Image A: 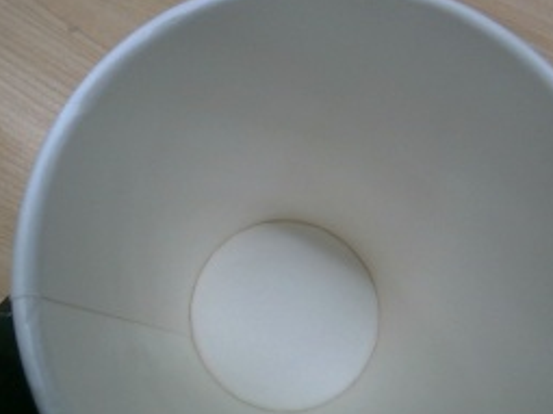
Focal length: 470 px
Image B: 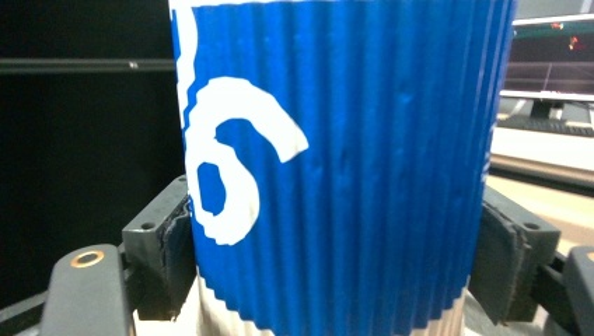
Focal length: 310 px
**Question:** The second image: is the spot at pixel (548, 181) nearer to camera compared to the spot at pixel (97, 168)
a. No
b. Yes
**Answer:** b

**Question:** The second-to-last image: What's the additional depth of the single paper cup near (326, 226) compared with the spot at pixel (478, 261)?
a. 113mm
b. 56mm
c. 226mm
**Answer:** b

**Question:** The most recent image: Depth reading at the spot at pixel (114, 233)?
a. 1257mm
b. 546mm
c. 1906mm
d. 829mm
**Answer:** a

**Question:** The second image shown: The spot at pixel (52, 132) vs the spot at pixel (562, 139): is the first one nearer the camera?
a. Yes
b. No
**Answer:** a

